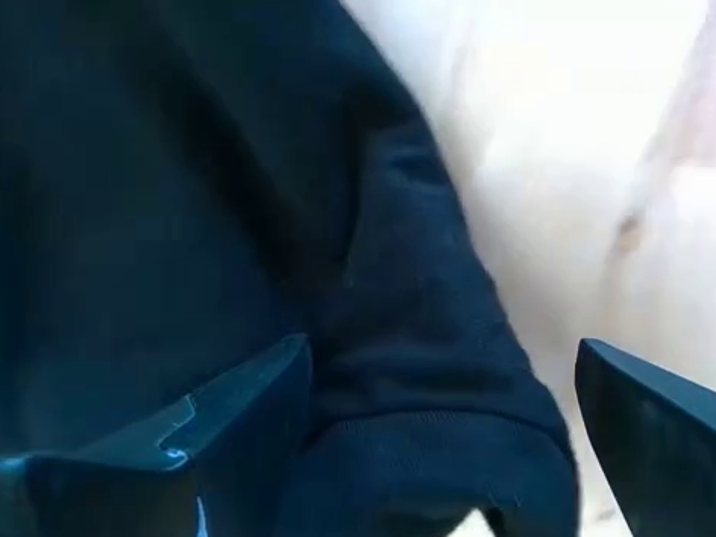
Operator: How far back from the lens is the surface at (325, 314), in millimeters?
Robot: Approximately 124mm
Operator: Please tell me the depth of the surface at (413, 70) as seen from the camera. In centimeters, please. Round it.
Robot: Approximately 12cm
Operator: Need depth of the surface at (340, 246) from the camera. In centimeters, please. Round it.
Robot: Approximately 12cm
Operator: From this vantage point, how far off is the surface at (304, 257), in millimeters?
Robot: Approximately 126mm
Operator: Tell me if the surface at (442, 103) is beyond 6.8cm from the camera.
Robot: Yes
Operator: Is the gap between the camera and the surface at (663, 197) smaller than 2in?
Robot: No
